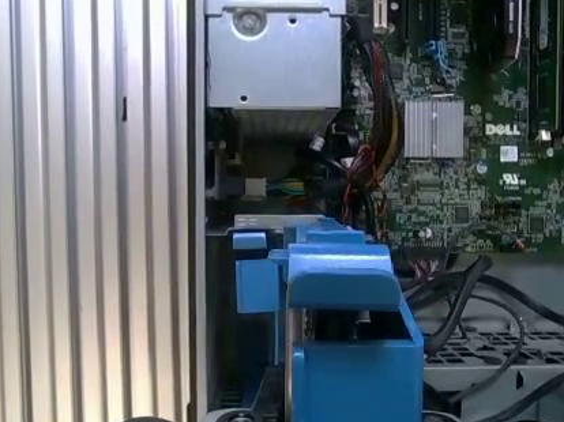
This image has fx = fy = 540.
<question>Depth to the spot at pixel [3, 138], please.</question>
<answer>16.2in.</answer>
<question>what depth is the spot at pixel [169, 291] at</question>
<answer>16.5in.</answer>
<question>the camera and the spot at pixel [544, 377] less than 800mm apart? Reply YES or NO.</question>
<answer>YES.</answer>
